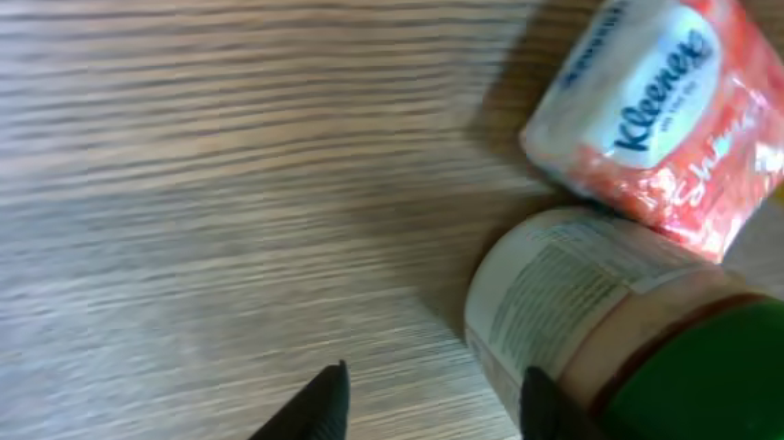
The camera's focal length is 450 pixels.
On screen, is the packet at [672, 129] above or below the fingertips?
above

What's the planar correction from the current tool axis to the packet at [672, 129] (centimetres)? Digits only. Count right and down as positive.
[5.5, -4.8]

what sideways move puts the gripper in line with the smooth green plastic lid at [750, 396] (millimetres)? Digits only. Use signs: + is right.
52

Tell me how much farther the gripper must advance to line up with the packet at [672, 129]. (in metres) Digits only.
0.030

